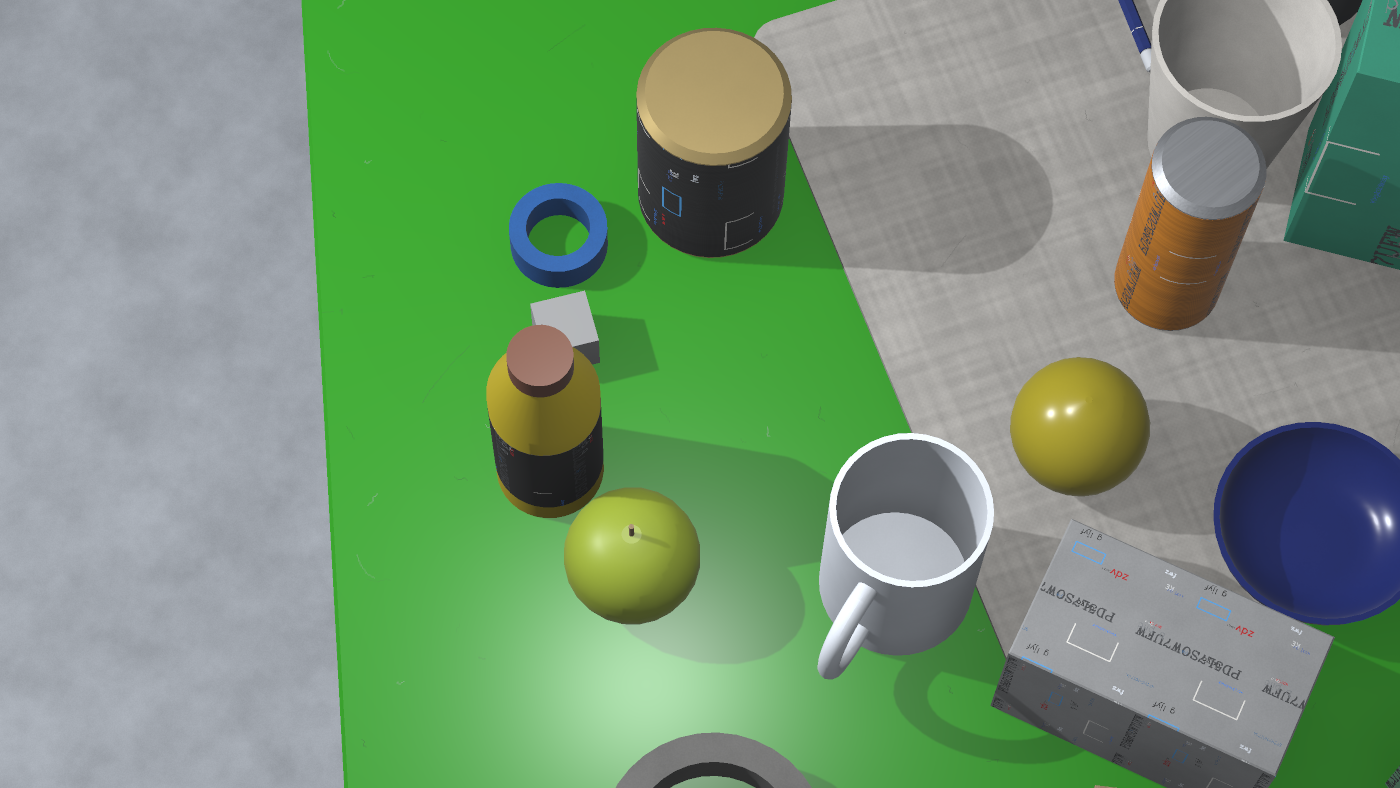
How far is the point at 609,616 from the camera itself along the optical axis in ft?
4.637

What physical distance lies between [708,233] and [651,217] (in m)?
0.035

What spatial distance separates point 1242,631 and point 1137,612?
0.048 meters

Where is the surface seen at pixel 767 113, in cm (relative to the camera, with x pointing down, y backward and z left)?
(-13.3, -142.8, -3.2)

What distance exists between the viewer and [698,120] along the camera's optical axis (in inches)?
56.13

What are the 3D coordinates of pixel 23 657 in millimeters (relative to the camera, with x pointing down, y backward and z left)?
(196, -2243, 503)

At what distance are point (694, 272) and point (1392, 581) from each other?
0.374m

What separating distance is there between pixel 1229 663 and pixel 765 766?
0.217 meters

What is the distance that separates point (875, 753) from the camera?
1421mm

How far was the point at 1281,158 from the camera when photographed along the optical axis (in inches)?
60.71

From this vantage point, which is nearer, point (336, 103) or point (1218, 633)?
point (1218, 633)

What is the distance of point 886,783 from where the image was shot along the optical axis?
141.5 cm

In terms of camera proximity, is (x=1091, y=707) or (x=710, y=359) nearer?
(x=1091, y=707)

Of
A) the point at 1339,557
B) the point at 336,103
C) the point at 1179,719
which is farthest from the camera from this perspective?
the point at 336,103

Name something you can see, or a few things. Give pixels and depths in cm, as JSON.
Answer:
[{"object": "cup", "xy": [1241, 65], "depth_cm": 153.1}, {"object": "can", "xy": [712, 141], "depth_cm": 142.1}]

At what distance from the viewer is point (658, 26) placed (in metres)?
1.571

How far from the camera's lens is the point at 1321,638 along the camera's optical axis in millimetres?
1356

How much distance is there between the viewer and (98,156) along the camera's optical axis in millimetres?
2406
